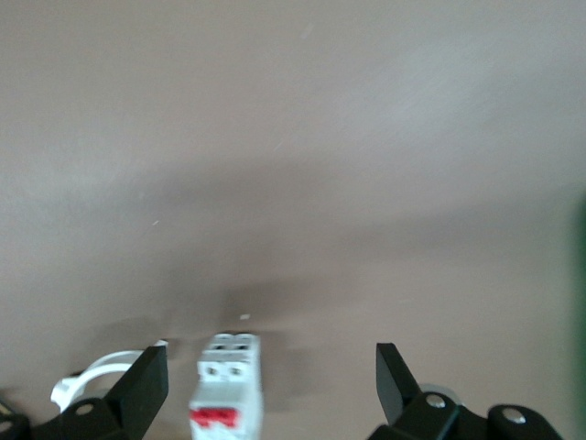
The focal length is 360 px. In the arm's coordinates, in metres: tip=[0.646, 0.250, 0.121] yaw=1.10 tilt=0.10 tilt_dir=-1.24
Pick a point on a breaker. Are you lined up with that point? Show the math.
Breaker: at (228, 390)
Going straight down, the gripper lands at: (291, 266)
Error right in the picture ≈ -0.043 m
Error up in the picture ≈ -0.079 m
Picture right, in the arm's axes = (cos(yaw), sin(yaw)) = (cos(1.10), sin(1.10)) = (0.454, 0.891)
Picture up, in the arm's axes = (-sin(yaw), cos(yaw)) = (-0.891, 0.454)
Move = error right * picture right + error up * picture up = -0.043 * (0.454, 0.891) + (-0.079) * (-0.891, 0.454) = (0.051, -0.074) m
Target = tip + move = (0.646, 0.250) + (0.051, -0.074) = (0.697, 0.176) m
Distance to move = sqrt(0.051^2 + (-0.074)^2) = 0.090 m
Lined up (within 0.02 m)? 0.090 >= 0.02, so no
